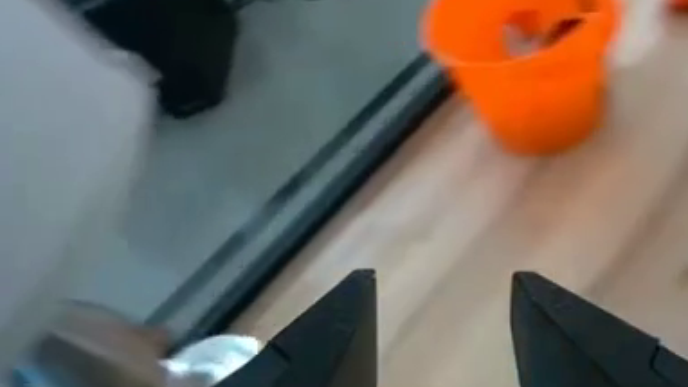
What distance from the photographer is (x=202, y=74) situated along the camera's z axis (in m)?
2.384

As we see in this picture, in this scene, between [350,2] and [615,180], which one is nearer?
[615,180]

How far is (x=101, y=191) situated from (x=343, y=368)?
18.0 centimetres

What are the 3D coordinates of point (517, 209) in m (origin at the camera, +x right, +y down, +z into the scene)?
(0.138, 0.013, 0.452)

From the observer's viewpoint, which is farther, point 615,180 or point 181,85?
point 181,85

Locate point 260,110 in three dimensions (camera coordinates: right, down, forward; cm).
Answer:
(-32.3, -32.6, 233.6)

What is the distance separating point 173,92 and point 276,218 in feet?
2.754

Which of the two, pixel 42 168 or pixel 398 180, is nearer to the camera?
pixel 42 168

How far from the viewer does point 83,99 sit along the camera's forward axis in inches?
9.29

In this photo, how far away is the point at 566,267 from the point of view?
403 mm

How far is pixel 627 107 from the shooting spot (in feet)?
1.517

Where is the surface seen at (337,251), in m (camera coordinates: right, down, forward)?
(-0.004, 0.050, 0.514)

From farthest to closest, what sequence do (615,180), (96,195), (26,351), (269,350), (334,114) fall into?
(334,114), (615,180), (96,195), (26,351), (269,350)

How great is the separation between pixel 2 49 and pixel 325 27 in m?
2.375

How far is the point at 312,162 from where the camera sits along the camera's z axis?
2.014m

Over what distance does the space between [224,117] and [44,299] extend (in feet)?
7.466

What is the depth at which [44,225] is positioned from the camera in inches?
8.14

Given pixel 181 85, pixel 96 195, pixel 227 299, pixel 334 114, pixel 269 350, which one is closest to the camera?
pixel 269 350

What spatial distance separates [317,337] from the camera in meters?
0.077

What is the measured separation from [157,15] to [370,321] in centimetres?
232.2

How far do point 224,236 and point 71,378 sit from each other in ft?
5.472

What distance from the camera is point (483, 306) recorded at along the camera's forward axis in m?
0.415

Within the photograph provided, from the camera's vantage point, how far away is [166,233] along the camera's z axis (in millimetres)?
2144
